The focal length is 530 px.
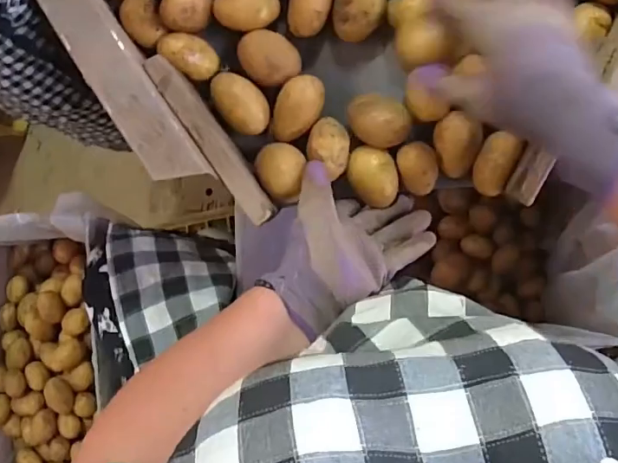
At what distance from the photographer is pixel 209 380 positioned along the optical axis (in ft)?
1.034

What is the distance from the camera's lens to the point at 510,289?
810mm

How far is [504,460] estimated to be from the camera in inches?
7.54

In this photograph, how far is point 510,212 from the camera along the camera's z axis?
0.843 meters

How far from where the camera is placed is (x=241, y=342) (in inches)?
13.38

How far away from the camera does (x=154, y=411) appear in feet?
0.955

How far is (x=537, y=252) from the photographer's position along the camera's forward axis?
32.04 inches

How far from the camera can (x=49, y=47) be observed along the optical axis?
441mm

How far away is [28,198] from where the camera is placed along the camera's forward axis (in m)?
1.432
